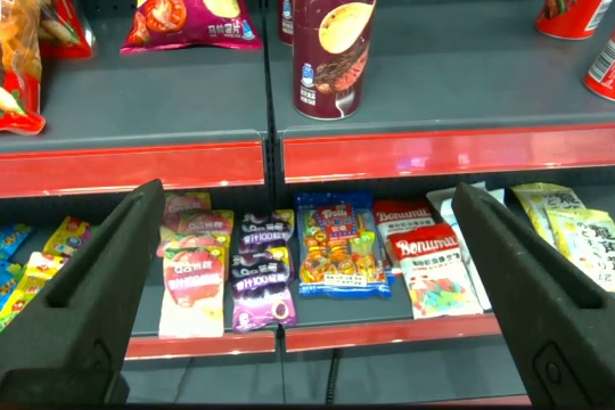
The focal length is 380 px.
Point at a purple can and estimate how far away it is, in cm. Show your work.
Pixel: (331, 57)
Opposite edges: (293, 59), (367, 59)
Apparent size = 367 - 293 = 74 px
Real size ≈ 6.4 cm
Distance from the camera = focal length * real size / apparent size = 380 * 6.4 / 74 = 32.9 cm
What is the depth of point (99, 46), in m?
0.473
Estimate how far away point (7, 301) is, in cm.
69.2
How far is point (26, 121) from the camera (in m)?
0.340
